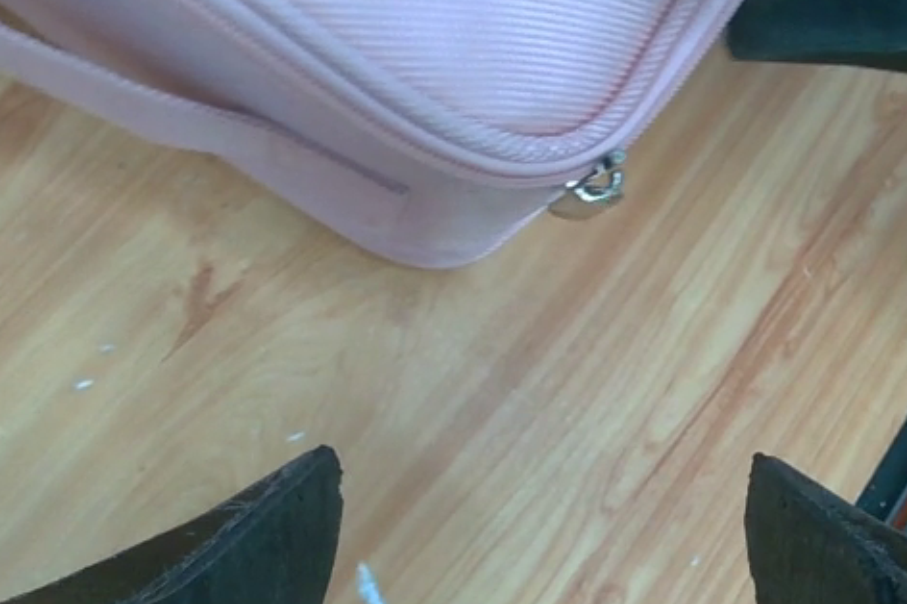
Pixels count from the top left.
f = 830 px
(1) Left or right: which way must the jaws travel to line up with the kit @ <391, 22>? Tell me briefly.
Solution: Left!
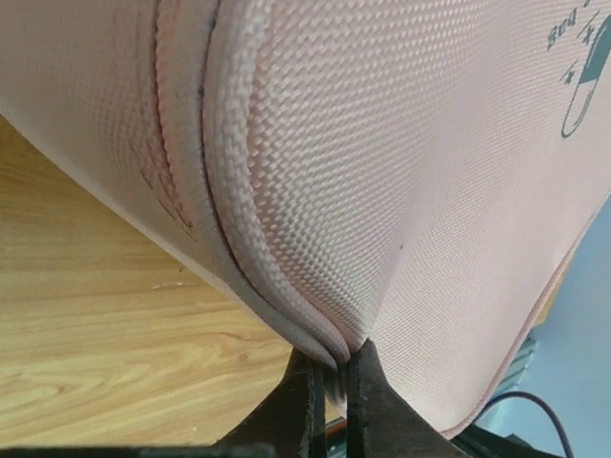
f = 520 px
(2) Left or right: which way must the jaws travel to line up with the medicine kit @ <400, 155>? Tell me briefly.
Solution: Right!
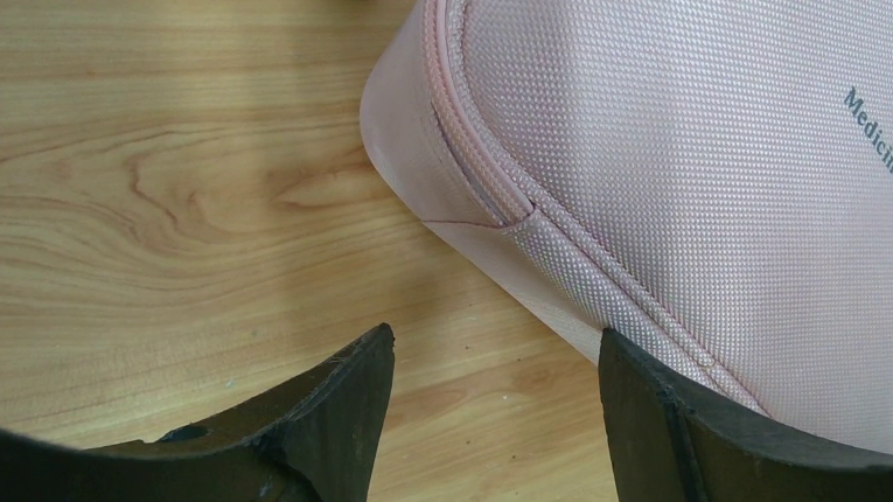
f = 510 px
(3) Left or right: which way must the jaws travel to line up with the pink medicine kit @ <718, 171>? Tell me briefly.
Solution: Right!
